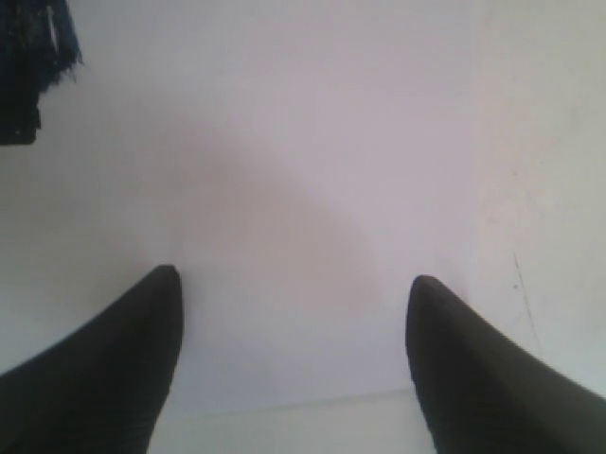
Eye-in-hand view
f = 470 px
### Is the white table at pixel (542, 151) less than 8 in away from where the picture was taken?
Yes

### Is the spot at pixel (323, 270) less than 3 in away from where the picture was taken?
No

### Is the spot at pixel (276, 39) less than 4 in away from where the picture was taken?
No

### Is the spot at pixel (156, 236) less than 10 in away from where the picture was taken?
Yes

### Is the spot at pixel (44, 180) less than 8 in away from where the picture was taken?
Yes

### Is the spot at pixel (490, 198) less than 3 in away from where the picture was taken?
No

